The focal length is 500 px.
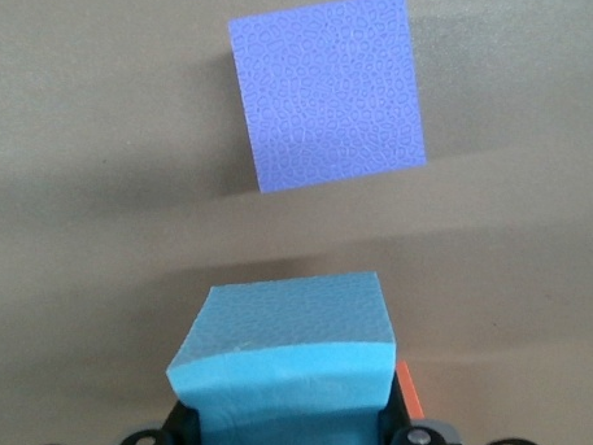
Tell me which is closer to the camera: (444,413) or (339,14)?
(339,14)

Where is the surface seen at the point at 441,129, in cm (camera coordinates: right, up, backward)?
(6.7, 4.3, -22.8)

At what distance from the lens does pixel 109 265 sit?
0.250m

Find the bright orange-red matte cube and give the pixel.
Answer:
(406, 388)

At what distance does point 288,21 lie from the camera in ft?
0.533

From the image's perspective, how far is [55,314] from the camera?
0.845 ft

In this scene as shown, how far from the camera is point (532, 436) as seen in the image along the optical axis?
0.269 metres

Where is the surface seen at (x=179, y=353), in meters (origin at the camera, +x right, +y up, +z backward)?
(-0.030, -0.034, -0.134)

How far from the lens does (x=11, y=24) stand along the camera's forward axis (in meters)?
0.223

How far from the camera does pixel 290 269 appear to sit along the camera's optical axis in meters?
0.248

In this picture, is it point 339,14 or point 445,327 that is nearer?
point 339,14

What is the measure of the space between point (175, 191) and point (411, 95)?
12.3cm

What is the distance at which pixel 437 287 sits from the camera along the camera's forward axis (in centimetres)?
24.8

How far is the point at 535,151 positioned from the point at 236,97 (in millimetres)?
141

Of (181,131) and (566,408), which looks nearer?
(181,131)

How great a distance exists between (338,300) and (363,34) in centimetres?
8.7

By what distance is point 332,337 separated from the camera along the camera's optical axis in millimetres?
129

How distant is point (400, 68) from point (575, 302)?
165 millimetres
